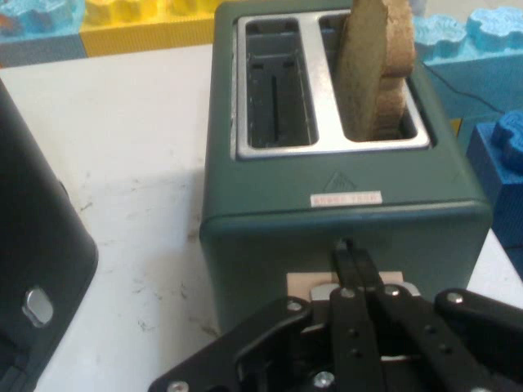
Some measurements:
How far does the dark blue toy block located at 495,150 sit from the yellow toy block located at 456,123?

Close to 32.1 cm.

